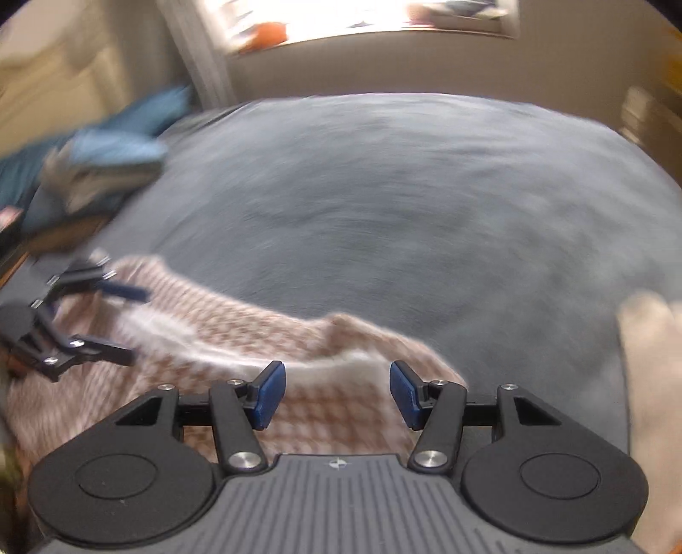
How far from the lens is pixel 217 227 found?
0.421 metres

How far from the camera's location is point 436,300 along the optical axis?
0.280 metres

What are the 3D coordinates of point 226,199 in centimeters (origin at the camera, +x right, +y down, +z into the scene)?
(-17.6, -14.6, 46.9)

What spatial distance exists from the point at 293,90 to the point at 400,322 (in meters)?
1.605

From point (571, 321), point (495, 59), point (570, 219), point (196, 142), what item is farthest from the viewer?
point (495, 59)

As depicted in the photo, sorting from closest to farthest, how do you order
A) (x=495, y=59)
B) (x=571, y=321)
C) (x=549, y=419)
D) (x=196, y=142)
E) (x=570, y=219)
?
(x=549, y=419)
(x=571, y=321)
(x=570, y=219)
(x=196, y=142)
(x=495, y=59)

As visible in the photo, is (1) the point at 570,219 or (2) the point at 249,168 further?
(2) the point at 249,168

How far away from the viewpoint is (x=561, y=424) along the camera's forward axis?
6.2 cm

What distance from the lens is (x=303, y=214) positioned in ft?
1.321

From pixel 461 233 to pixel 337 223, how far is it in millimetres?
146

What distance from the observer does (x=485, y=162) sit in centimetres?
41.8

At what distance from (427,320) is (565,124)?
613 millimetres

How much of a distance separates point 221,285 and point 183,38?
1.597 m

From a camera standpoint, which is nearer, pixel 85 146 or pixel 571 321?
pixel 571 321

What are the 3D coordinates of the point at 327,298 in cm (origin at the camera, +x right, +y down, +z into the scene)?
(-1.0, 0.7, 30.4)

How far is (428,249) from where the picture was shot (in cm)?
32.3

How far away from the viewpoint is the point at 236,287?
0.336m

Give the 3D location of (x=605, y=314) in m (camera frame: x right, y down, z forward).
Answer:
(0.262, 0.023, 0.230)

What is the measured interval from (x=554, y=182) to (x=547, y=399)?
1.098 ft

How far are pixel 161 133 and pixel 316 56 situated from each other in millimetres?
854

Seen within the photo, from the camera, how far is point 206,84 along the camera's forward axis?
4.217ft

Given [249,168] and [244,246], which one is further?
[249,168]

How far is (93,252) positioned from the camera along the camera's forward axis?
477 millimetres
